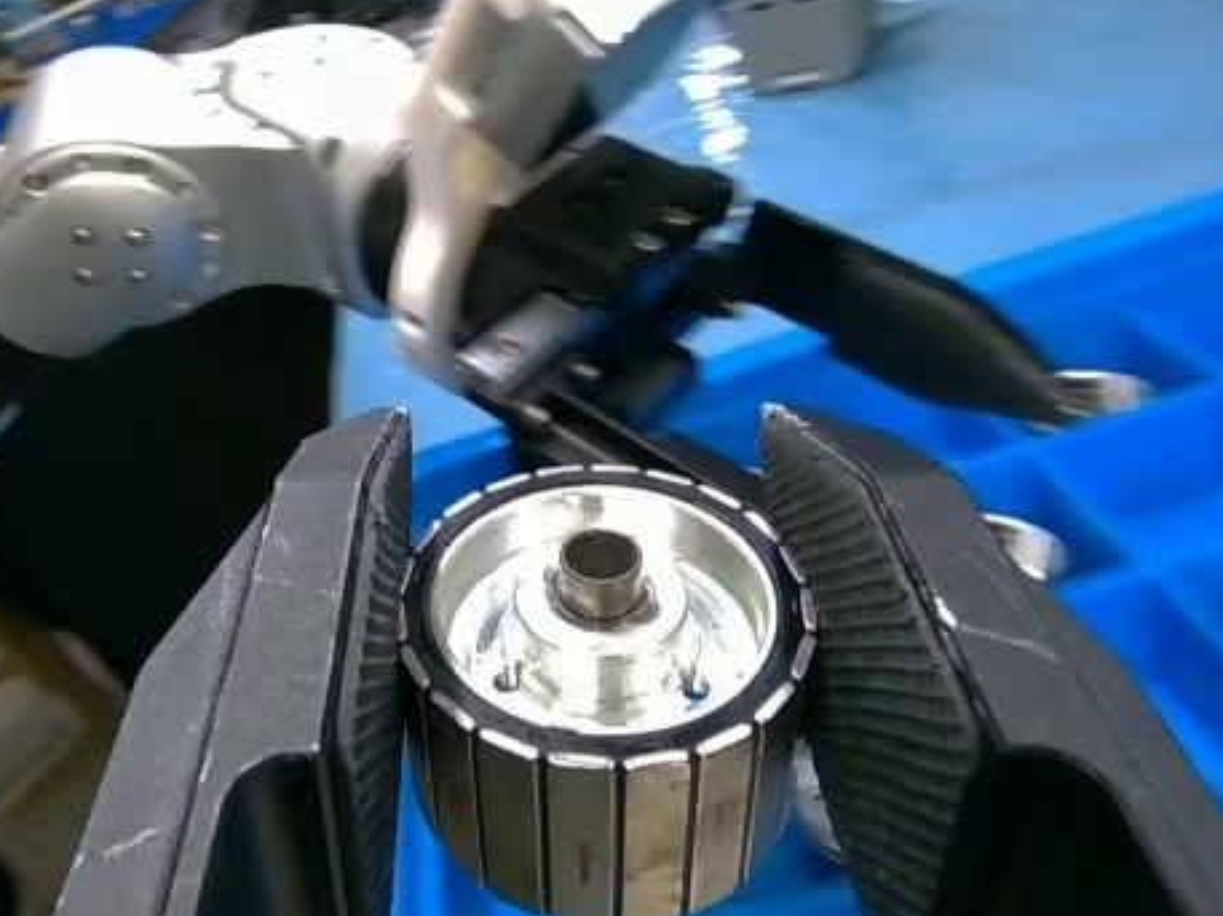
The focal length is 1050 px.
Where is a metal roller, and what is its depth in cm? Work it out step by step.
Pixel: (611, 625)
Edges: (406, 662), (797, 727)
Span in the image = √((797 − 406)² + (727 − 662)²) = 396 px
Real span ≈ 3.0 cm
Depth = focal length × real span ÷ span in the image = 1050 × 3.0 ÷ 396 = 8.0 cm
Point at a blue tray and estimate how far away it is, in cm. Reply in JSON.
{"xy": [1186, 504], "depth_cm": 26.8}
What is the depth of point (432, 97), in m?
0.196
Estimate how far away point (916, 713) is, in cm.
6.6
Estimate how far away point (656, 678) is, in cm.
7.9
